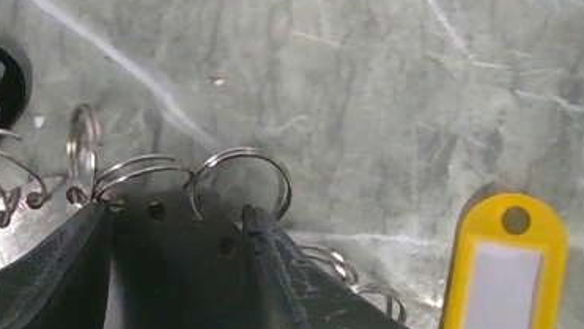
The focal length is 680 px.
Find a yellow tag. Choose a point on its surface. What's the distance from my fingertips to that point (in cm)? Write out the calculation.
Where the fingertips would meet: pixel (175, 218), depth: about 14.9 cm
Yellow tag: pixel (507, 268), depth: about 15.5 cm
Ahead = object depth - fingertip depth = 15.5 - 14.9 = 0.6 cm
Right of the fingertips: about 7.6 cm
Down from the fingertips: about 1.2 cm
Distance = sqrt(ahead^2 + right^2 + down^2) = sqrt(0.6^2 + 7.6^2 + 1.2^2) = 7.7 cm
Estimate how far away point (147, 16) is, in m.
0.16
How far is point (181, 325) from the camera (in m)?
0.16
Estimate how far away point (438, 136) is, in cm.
15.7
